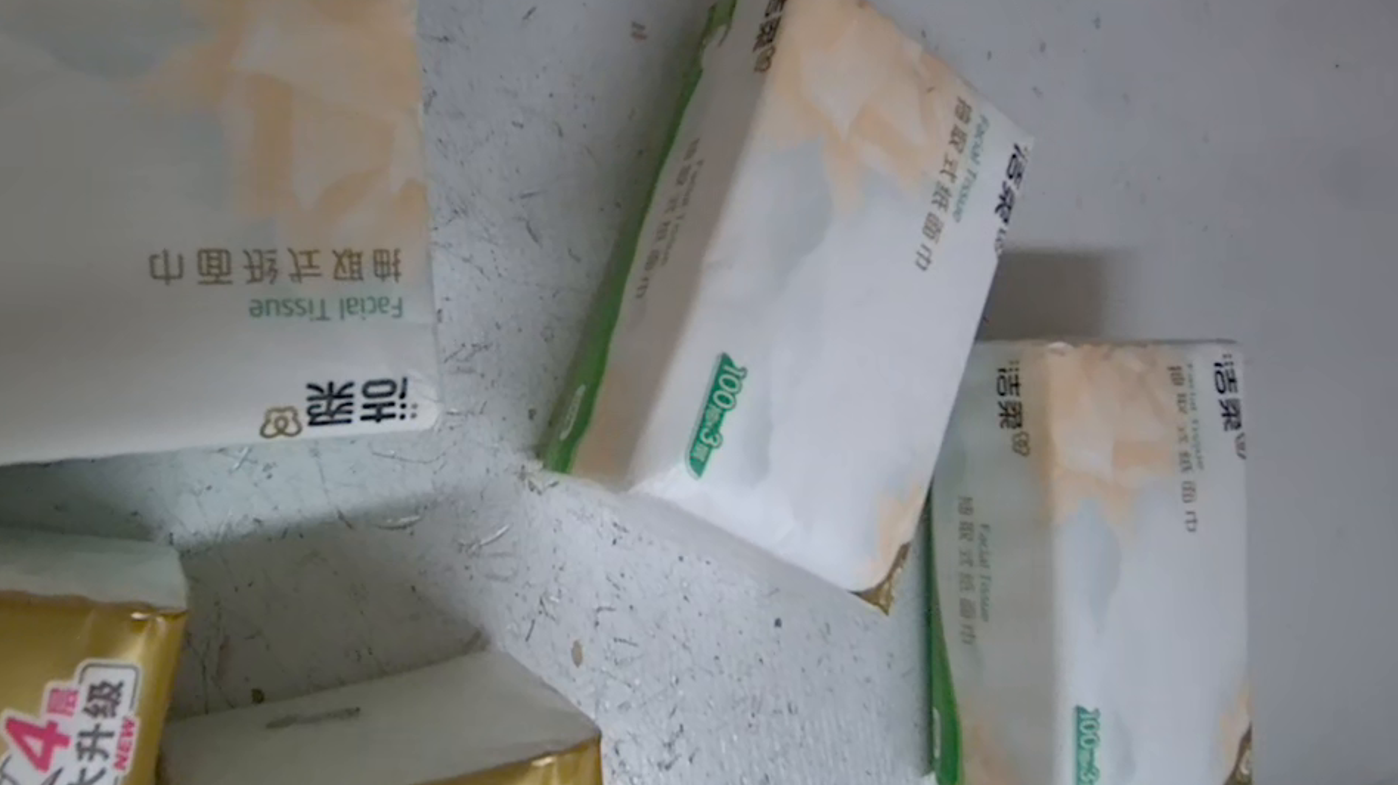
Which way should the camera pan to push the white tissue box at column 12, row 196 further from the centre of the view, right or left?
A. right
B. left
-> A
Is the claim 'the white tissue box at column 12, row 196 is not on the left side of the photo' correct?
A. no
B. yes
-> A
